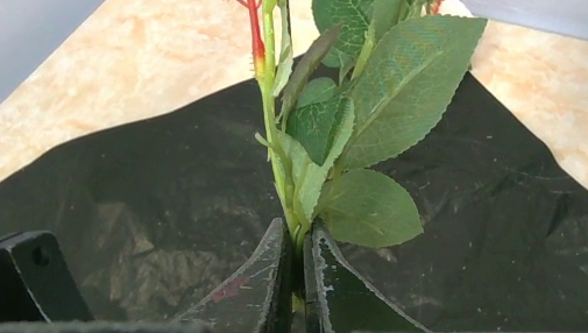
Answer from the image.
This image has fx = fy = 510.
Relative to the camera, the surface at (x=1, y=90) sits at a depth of 73.2 centimeters.
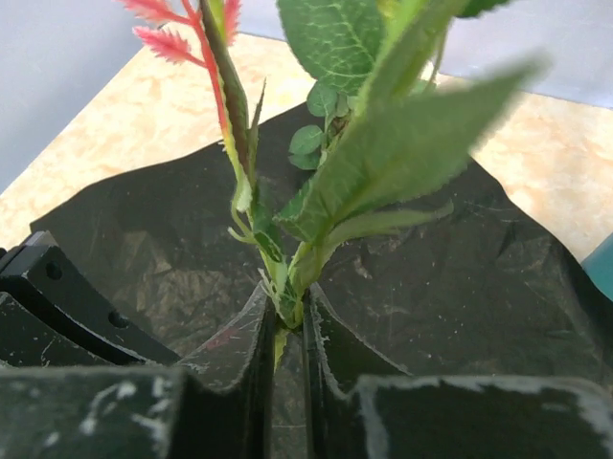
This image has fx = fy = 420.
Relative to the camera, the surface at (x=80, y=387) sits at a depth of 3.2 centimeters.
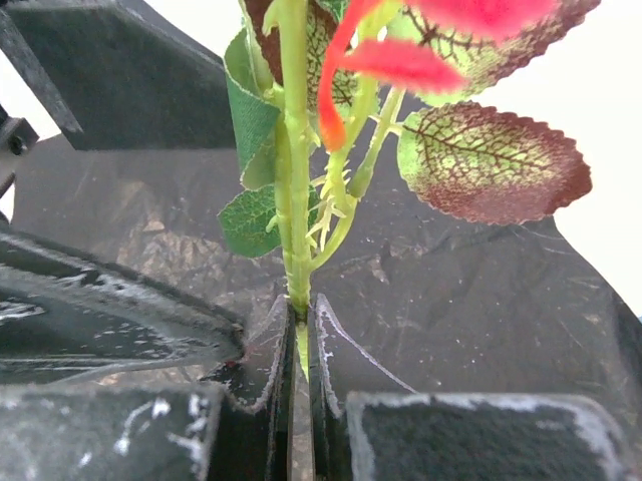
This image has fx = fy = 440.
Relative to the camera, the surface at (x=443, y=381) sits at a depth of 35.8 centimeters.
